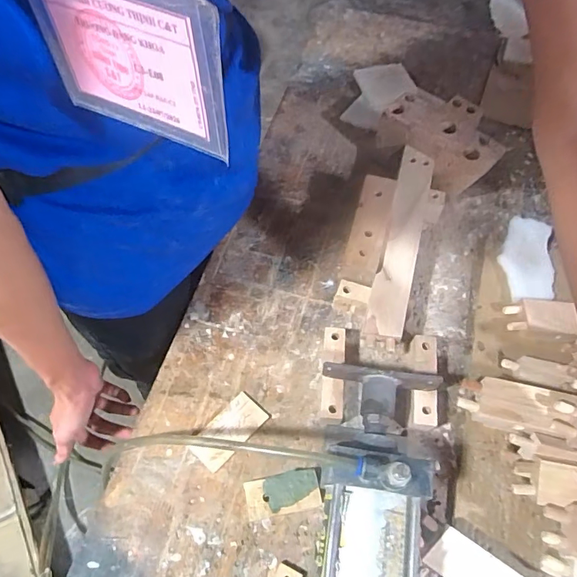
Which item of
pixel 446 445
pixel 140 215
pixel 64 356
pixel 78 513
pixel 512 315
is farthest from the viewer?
pixel 78 513

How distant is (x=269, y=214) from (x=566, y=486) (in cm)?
48.4

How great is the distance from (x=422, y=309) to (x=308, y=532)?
314mm

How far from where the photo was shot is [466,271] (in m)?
0.618

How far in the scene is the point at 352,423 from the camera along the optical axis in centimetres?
50.7

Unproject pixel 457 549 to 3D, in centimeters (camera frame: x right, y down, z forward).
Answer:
(16.6, 25.8, 40.7)

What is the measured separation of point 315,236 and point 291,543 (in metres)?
0.398

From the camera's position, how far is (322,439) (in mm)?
491

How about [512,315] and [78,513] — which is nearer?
[512,315]

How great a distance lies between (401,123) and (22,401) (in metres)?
1.238

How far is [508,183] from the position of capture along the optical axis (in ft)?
2.326

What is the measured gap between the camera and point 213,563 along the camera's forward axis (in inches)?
16.75

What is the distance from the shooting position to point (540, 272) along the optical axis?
1.967 ft

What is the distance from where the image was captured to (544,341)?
582 mm

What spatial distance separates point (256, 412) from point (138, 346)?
0.176 metres

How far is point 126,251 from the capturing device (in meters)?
0.406

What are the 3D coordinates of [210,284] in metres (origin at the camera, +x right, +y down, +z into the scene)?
(-0.107, -0.001, 0.598)

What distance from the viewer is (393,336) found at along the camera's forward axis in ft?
1.636

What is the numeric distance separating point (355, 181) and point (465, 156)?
0.152 meters

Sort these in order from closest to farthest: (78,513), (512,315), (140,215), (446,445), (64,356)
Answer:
(140,215) → (64,356) → (446,445) → (512,315) → (78,513)

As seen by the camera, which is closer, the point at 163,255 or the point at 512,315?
the point at 163,255

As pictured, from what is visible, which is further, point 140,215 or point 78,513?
point 78,513

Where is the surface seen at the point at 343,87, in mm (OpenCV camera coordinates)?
(92, -337, 810)
